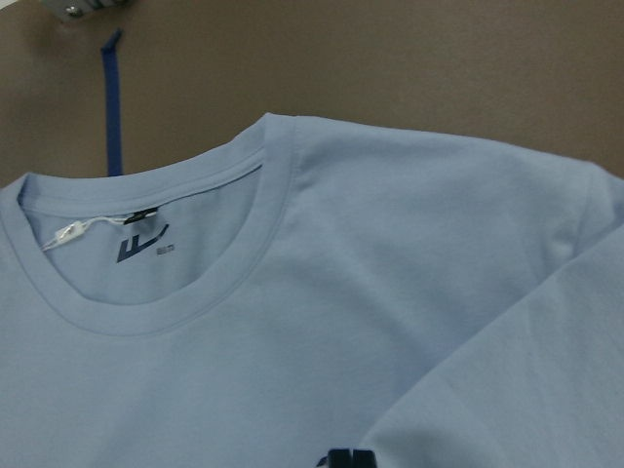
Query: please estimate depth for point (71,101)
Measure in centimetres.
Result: Approximately 29.7 cm.
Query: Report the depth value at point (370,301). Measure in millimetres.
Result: Approximately 225 mm.
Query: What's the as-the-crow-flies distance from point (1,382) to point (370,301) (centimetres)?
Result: Approximately 22.0 cm.
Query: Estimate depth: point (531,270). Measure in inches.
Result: Approximately 8.3 in.
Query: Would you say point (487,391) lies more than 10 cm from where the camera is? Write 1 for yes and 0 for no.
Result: 1
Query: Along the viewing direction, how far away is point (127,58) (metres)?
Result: Approximately 0.295 m.
